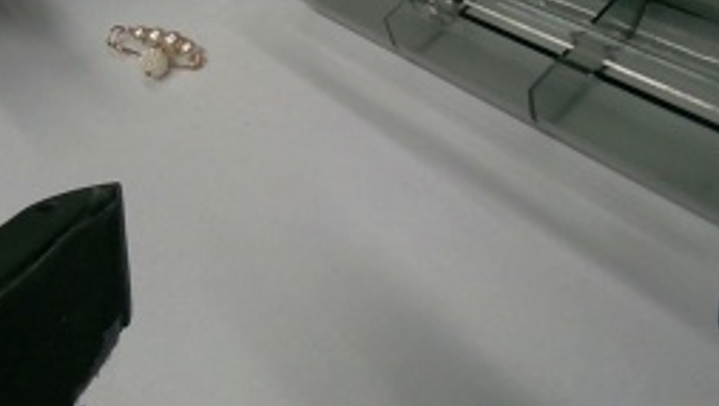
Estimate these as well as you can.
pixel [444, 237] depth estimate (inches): 7.2
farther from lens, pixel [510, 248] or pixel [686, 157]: pixel [510, 248]
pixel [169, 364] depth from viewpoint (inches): 7.4
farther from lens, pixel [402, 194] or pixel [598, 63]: pixel [402, 194]
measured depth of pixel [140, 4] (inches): 11.7
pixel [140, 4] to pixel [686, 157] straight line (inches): 10.0
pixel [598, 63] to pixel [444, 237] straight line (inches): 2.6
